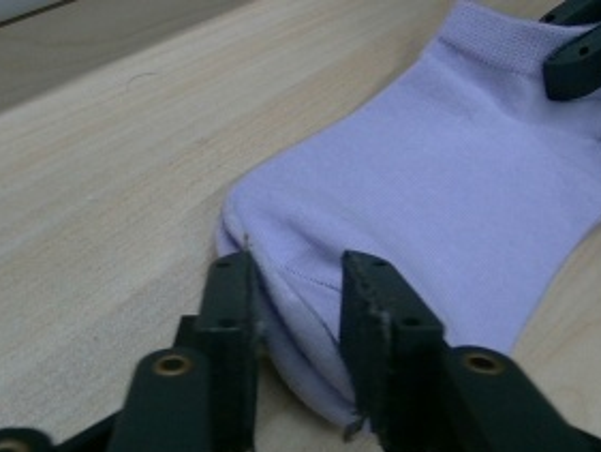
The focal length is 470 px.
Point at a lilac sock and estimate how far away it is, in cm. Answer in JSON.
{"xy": [467, 176], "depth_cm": 15.3}
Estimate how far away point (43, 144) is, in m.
0.129
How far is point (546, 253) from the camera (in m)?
0.143
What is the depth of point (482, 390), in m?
0.061
